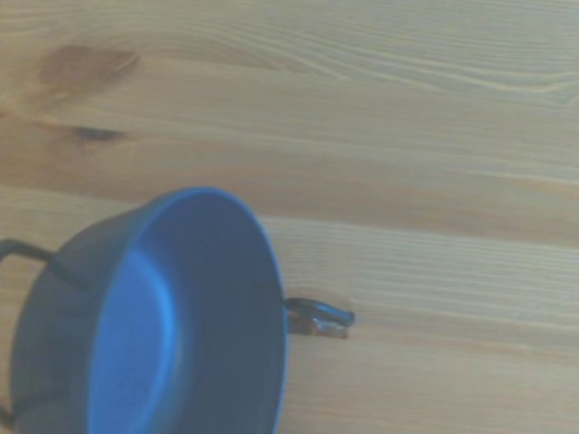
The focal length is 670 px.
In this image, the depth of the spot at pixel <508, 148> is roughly 35.4cm.
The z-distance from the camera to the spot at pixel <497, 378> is 31.5cm.
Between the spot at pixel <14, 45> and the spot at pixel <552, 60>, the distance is 28.7cm.
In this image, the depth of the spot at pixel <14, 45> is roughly 34.6cm.
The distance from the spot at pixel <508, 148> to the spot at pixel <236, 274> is 16.4cm.
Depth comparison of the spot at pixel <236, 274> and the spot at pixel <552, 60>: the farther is the spot at pixel <552, 60>.
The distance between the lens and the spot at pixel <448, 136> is 35.3cm.
